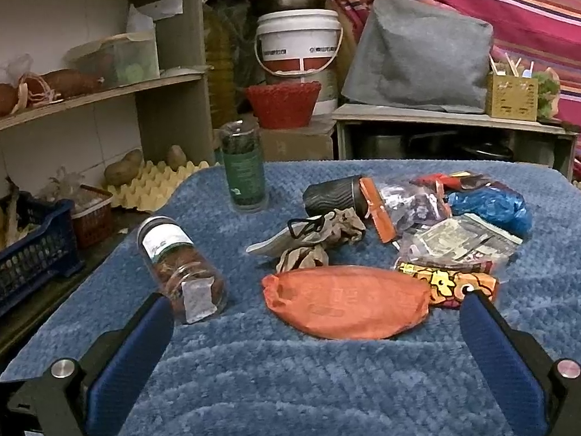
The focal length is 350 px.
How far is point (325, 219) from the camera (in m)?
0.33
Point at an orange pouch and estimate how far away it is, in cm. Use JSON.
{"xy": [350, 301], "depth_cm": 27.8}
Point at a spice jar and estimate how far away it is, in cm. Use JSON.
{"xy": [187, 278], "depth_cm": 28.4}
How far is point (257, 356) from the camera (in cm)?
24.4
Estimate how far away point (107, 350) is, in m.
0.07
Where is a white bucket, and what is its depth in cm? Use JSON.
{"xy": [300, 43], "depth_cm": 107.0}
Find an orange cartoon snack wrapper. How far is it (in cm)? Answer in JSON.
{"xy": [451, 286], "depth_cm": 28.4}
